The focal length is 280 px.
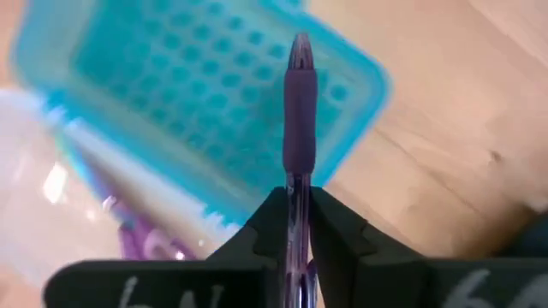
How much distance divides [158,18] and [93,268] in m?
0.197

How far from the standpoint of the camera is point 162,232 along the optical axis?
0.222m

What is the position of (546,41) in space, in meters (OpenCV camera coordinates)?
(0.166, -0.068, 0.166)

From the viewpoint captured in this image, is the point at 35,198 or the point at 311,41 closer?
the point at 311,41

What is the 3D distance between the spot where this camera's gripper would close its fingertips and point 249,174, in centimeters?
10.1

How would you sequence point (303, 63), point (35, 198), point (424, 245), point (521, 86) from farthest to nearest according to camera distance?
1. point (35, 198)
2. point (424, 245)
3. point (521, 86)
4. point (303, 63)

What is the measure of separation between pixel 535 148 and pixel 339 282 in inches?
7.55

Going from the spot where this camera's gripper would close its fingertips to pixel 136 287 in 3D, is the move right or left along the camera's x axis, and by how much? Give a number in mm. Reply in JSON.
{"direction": "left", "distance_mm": 28}

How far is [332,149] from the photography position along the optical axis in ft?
0.641

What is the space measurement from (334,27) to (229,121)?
9.4 cm

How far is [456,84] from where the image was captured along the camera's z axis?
0.581 feet

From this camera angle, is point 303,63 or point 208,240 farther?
point 208,240

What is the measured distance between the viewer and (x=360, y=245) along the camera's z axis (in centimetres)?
6.4

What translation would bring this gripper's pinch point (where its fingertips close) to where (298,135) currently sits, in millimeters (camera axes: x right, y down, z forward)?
(-2, -25, -20)

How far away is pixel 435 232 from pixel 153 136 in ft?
0.715

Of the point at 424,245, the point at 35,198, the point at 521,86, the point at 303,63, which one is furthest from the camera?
the point at 35,198

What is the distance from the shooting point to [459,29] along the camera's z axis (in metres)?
0.170

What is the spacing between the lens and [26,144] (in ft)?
0.738

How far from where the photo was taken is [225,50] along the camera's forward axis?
0.621ft

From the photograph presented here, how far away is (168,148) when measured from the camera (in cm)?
21.0

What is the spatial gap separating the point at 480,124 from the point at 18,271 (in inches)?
15.67

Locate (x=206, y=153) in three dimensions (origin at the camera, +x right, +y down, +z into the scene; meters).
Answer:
(-0.048, -0.001, 0.207)

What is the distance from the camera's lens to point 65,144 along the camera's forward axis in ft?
0.721

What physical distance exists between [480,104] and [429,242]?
10.1 cm

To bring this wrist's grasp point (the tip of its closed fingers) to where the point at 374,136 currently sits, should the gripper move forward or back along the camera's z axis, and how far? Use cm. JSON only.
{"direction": "forward", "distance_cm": 8.1}

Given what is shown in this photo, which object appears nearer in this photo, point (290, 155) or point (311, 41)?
point (290, 155)

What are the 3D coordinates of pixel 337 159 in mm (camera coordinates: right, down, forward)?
(47, 3, 196)
